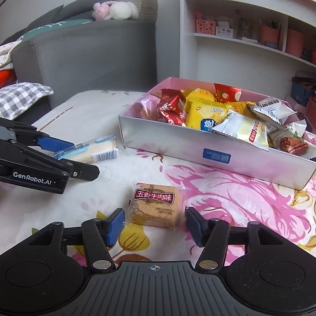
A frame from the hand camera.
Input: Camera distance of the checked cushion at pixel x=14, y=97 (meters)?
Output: 0.317 meters
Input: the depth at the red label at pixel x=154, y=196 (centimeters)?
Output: 13.9 centimeters
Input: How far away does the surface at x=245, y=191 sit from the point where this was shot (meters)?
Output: 0.177 meters
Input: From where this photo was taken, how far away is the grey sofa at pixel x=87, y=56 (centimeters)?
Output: 52.0 centimeters
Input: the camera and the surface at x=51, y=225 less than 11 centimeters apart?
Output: Yes
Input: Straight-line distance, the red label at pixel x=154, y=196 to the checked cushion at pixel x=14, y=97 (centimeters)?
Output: 42.4 centimeters
